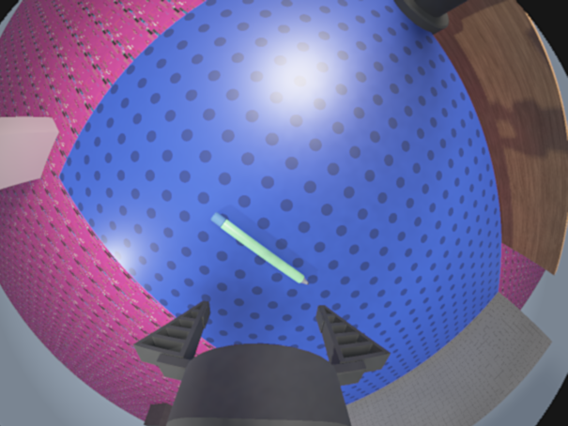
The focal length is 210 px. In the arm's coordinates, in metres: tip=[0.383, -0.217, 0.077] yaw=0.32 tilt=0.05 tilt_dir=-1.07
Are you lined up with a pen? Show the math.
Pen: pixel (257, 248)
Where the gripper would land: (264, 244)
Error right in the picture ≈ -0.006 m
Error up in the picture ≈ 0.000 m
Picture right, in the arm's axes = (cos(yaw), sin(yaw)) = (cos(0.32), sin(0.32)) = (0.949, 0.315)
Picture up, in the arm's axes = (-sin(yaw), cos(yaw)) = (-0.315, 0.949)
Move = error right × picture right + error up × picture up = -0.006 × (0.949, 0.315) + 0.000 × (-0.315, 0.949) = (-0.006, -0.002) m
New position = tip + move = (0.383, -0.217) + (-0.006, -0.002) = (0.377, -0.219) m
Length of the move = √((-0.006)² + (-0.002)²) = 0.006 m
Lined up (within 0.02 m)? 0.006 < 0.02, so yes
